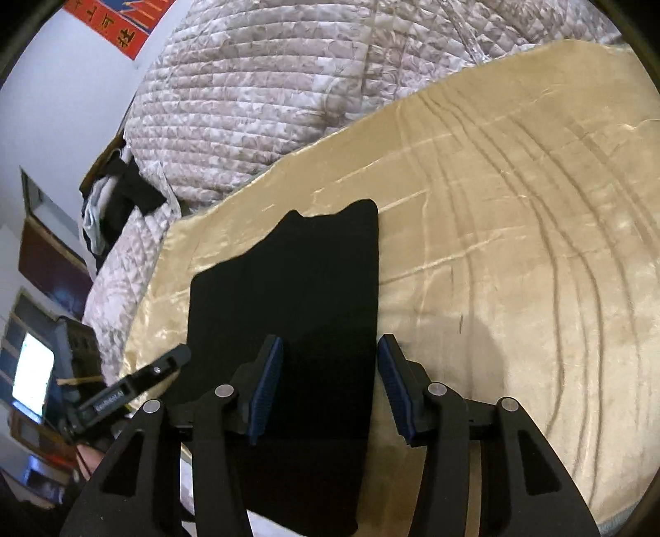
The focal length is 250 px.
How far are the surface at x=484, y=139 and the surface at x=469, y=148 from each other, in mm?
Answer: I'd say 19 millimetres.
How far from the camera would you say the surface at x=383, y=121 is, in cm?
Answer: Roughly 28.3 centimetres from the viewpoint.
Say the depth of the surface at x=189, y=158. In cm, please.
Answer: Roughly 50.2 centimetres from the viewpoint.
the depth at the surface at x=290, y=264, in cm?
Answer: Close to 19.1 centimetres.
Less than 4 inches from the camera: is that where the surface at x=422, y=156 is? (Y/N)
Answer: N.
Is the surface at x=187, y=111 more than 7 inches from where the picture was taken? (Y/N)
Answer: Y.
